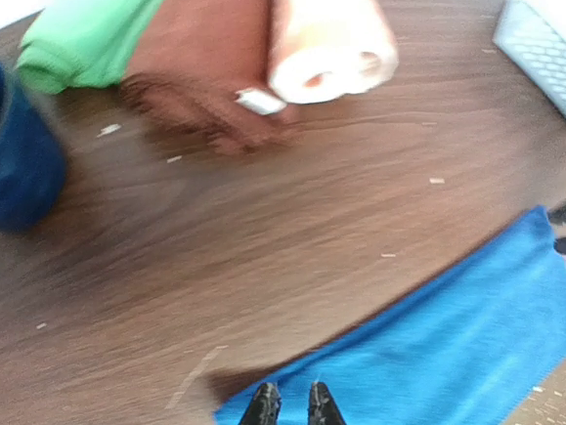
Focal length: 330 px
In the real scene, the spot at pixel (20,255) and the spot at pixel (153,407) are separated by 13.5cm, point to point.
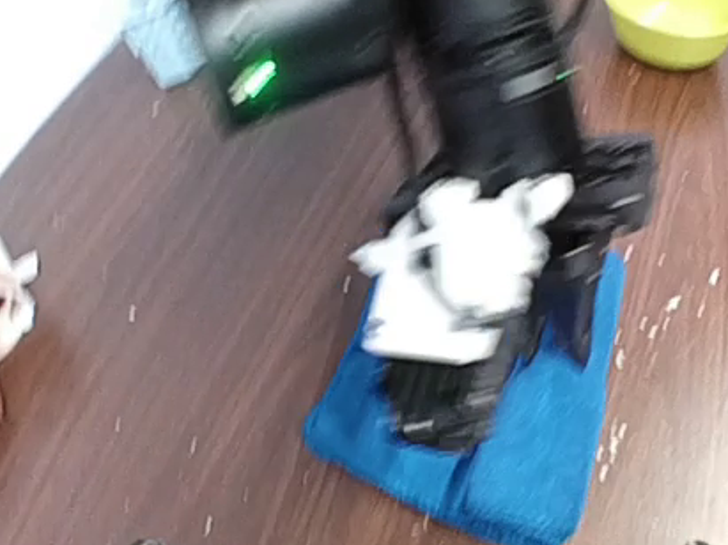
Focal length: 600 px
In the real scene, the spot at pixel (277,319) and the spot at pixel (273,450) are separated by 8.2cm, point to point.
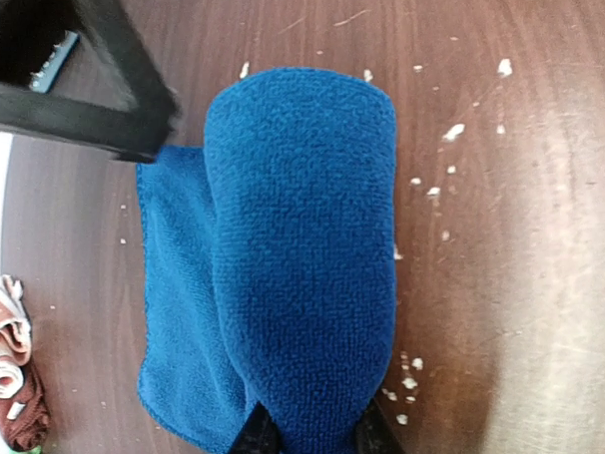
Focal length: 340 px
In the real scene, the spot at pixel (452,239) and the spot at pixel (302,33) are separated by 11.2cm, point to point.
